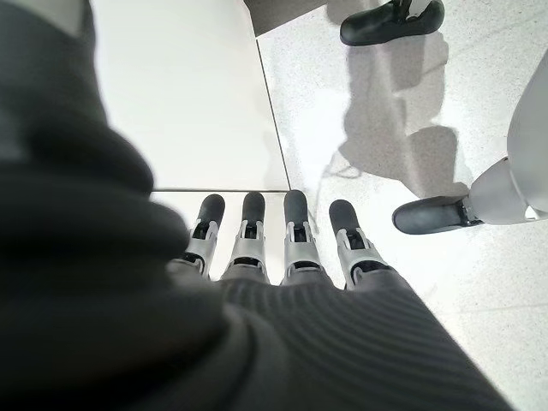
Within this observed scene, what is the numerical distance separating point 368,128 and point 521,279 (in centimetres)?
36.1

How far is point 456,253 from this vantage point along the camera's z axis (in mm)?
443

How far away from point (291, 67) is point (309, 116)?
0.383 feet

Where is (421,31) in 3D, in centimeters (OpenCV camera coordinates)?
(30.3, -31.5, 44.5)

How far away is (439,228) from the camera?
0.429m

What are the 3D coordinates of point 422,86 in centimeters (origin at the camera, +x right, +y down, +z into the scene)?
(31.2, -22.3, 45.9)

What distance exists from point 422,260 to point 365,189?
0.164m

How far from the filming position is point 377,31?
1.488ft

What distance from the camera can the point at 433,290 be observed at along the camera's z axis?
45.5 cm

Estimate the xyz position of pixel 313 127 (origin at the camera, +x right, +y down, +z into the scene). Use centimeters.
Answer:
(12.9, -16.8, 52.6)

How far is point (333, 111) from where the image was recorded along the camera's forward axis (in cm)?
51.3

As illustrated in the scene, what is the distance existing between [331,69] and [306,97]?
0.232 ft

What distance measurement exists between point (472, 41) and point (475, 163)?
0.217 meters

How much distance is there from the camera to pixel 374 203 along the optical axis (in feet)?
1.604

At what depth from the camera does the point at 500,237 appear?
16.53 inches

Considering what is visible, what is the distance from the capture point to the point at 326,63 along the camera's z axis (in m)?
0.517

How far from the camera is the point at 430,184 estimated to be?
17.92 inches

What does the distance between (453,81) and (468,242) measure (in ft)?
0.935
